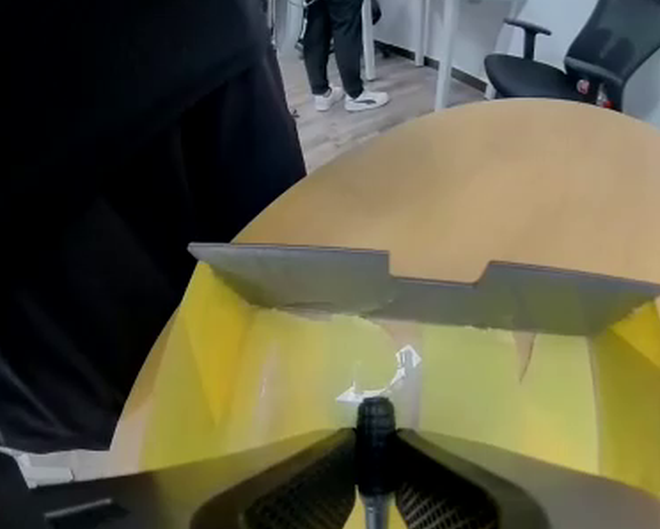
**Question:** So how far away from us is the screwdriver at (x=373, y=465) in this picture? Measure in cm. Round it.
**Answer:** 9 cm

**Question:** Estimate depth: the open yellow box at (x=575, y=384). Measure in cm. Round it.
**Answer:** 9 cm

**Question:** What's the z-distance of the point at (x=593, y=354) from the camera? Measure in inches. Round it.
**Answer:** 4 in

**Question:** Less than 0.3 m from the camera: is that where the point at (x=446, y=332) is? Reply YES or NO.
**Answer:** YES

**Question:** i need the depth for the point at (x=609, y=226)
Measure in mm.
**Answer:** 131 mm

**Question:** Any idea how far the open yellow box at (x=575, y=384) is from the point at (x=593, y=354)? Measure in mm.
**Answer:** 20 mm

